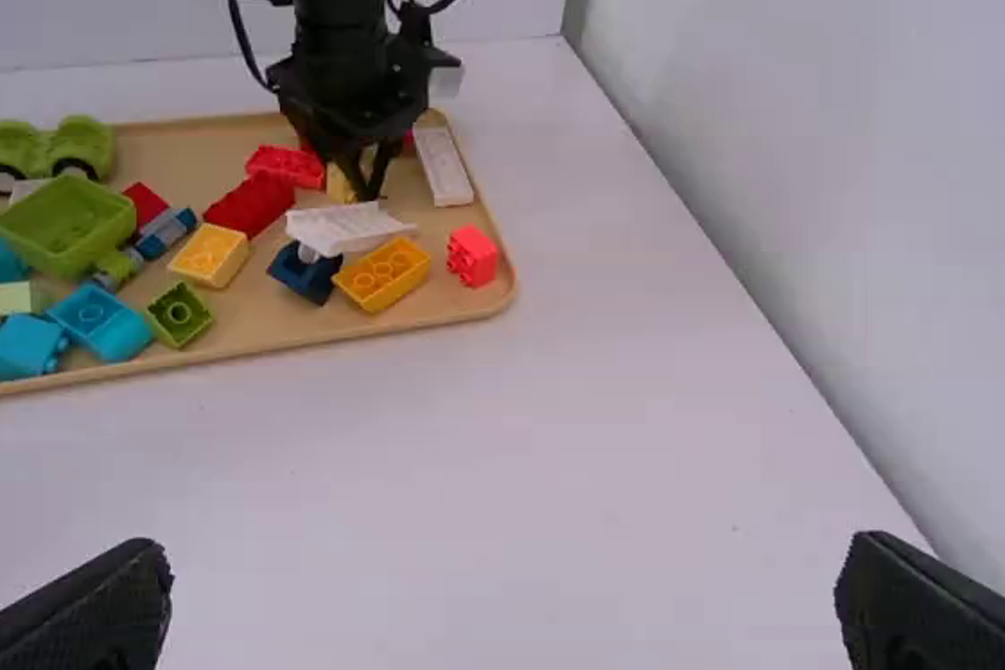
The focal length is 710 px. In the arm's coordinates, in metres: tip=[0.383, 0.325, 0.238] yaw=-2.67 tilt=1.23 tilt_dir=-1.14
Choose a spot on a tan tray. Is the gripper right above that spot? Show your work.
Tan tray: at (243, 311)
Spot straight below the gripper: below the image
Error right in the image ≈ -0.151 m
Error up in the image ≈ 0.294 m
Image right, in the arm's axes = (cos(yaw), sin(yaw)) = (cos(-2.67), sin(-2.67)) = (-0.891, -0.454)
Image up, in the arm's axes = (-sin(yaw), cos(yaw)) = (0.454, -0.891)
Move = error right × image right + error up × image up = -0.151 × (-0.891, -0.454) + 0.294 × (0.454, -0.891) = (0.268, -0.193) m
Goal = tip + move = (0.383, 0.325) + (0.268, -0.193) = (0.651, 0.132) m
Distance to move = √(0.268² + (-0.193)²) = 0.330 m
Lined up (within 0.02 m)? 0.330 ≥ 0.02, so no
